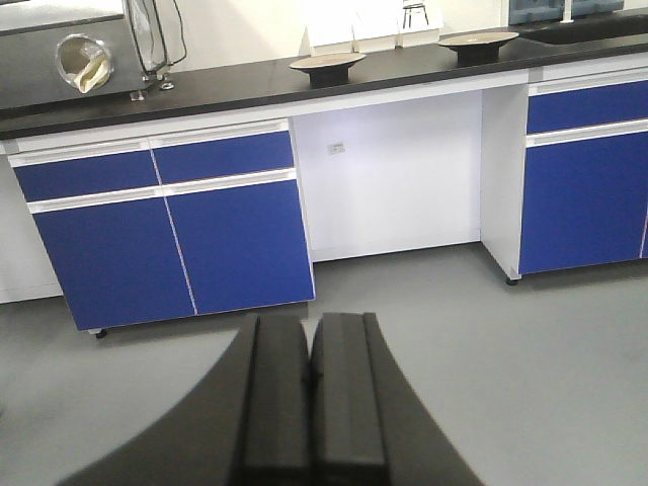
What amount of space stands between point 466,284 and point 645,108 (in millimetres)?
742

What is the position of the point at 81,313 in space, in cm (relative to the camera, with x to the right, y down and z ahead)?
(-73.9, 29.8, 162.0)

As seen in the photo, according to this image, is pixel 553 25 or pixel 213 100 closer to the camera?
pixel 213 100

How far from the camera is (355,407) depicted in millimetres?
83

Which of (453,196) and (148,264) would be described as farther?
(453,196)

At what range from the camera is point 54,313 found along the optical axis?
1.92m

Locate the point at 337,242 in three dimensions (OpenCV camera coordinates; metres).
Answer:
(0.101, 0.084, 1.938)

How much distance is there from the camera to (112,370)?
1563mm

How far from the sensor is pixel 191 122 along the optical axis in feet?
4.47

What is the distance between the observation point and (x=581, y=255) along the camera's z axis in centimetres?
158.3

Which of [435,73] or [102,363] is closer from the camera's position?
[435,73]

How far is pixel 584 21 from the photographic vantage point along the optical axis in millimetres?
1786

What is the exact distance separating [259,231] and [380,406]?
1445 millimetres

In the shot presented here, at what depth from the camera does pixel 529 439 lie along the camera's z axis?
114.3 cm

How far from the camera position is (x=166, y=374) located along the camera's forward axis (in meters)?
1.51

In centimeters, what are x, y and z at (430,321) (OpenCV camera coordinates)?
(37.6, 31.8, 158.1)

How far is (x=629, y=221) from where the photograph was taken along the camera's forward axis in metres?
1.53

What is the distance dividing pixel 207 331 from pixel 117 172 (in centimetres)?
59.4

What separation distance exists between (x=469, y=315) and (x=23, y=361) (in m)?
1.46

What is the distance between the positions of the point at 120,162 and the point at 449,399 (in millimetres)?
1092

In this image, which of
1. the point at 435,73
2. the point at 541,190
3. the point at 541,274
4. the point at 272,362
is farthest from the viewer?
the point at 541,274

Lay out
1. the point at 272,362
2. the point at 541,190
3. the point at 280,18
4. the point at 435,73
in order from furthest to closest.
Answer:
the point at 280,18, the point at 541,190, the point at 435,73, the point at 272,362

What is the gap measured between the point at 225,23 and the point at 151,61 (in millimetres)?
418
